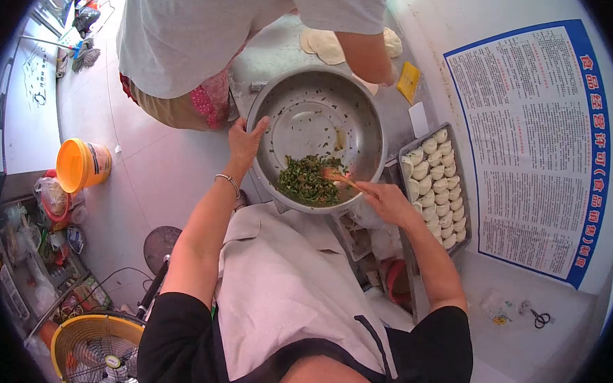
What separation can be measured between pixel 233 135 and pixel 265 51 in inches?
13.08

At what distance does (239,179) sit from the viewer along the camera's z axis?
423 mm

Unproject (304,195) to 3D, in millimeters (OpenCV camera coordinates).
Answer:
(-7, 11, 585)

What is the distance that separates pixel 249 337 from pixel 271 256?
0.539 feet

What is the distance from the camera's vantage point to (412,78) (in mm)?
711

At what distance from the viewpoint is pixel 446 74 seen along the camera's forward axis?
636mm

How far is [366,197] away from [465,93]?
2.102ft

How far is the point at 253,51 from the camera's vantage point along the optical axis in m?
0.529

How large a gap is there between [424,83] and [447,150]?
0.314 meters

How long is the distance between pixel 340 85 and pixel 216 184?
0.456m

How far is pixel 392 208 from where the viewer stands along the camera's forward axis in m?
0.399

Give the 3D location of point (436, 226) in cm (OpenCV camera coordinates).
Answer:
(53.8, 14.9, 75.8)

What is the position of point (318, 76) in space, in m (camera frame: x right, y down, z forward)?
(0.034, -0.338, 0.562)

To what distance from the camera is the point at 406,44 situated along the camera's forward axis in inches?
27.06

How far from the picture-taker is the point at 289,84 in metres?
0.548

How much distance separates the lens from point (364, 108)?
1.937 feet

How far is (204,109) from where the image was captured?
42.9 cm
